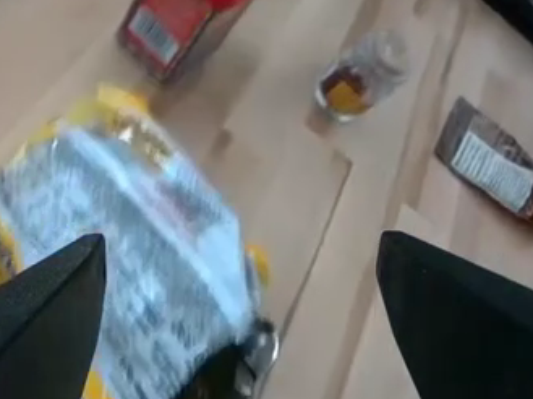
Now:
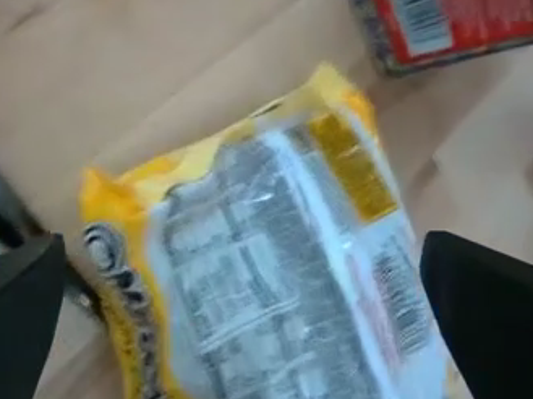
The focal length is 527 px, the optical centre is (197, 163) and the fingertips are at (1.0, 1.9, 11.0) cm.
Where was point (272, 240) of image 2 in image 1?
[83, 187]
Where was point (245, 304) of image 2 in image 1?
[71, 226]
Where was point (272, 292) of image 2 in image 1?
[87, 214]
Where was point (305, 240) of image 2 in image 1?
[101, 180]
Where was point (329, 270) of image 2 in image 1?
[121, 190]
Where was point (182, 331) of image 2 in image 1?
[28, 250]
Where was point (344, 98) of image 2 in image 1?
[123, 99]
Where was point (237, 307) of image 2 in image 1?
[66, 229]
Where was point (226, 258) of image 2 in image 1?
[55, 205]
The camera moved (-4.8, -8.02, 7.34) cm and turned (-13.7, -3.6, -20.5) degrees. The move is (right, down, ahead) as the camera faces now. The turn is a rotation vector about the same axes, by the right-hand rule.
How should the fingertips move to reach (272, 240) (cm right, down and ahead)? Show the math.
Match in image 1: (83, 187)
Lens distortion: small
Corrected for the turn = (83, 187) rotated by (13.7, 3.6, 20.5) degrees = (136, 26)
Shift in y = 26 - 240 = -214 px
Pixels from centre = 26 - 163 = -137 px
Depth = (focal length × move down - pixels from centre × move ahead) / shift = (527 × (-8.02) - (-137) × 7.34) / (-214) = (-4226.54 - (-1005.58)) / (-214) = -3220.96 / (-214) = 15.1 cm
Right of the camera = (x - centre x) × depth / focal length = (272 - 197) × 15.1 / 527 = 2.1 cm
Down from the camera = (y - centre y) × depth / focal length = (240 - 163) × 15.1 / 527 = 2.2 cm
Offset = (right, down, depth) - fingertips = (2.1, 2.2, 15.1) - (1.0, 1.9, 11.0) = (1.1, 0.3, 4.1) cm
If I closed now, would that point be between the fingertips? no
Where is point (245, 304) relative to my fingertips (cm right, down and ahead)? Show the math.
Match in image 1: (71, 226)
Lens distortion: small
Corrected for the turn = (71, 226) rotated by (13.7, 3.6, 20.5) degrees = (112, 60)
Shift in y = 60 - 304 = -244 px
Pixels from centre = 60 - 163 = -103 px
Depth = (focal length × move down - pixels from centre × move ahead) / shift = (527 × (-8.02) - (-103) × 7.34) / (-244) = (-4226.54 - (-756.02)) / (-244) = -3470.52 / (-244) = 14.2 cm
Right of the camera = (x - centre x) × depth / focal length = (245 - 197) × 14.2 / 527 = 1.3 cm
Down from the camera = (y - centre y) × depth / focal length = (304 - 163) × 14.2 / 527 = 3.8 cm
Offset = (right, down, depth) - fingertips = (1.3, 3.8, 14.2) - (1.0, 1.9, 11.0) = (0.3, 1.9, 3.2) cm
If I closed now, would that point be between the fingertips? no
